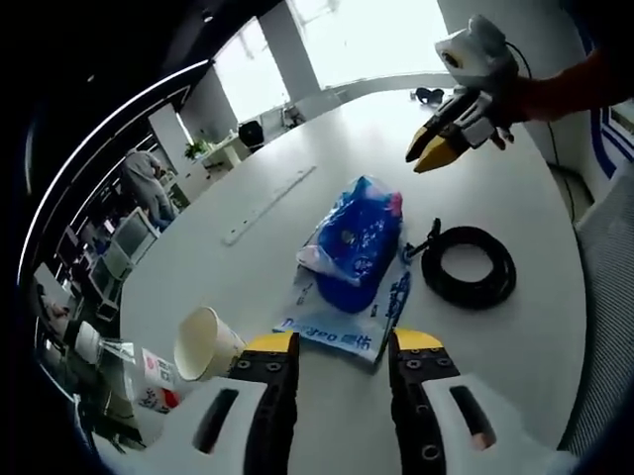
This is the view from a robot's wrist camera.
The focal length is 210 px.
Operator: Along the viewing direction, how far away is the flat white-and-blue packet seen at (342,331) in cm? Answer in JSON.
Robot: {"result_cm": 19.2}
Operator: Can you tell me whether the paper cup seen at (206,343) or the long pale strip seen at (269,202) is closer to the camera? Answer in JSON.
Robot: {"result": "paper cup"}
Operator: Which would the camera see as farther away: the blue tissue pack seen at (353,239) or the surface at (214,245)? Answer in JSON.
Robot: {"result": "surface at (214,245)"}
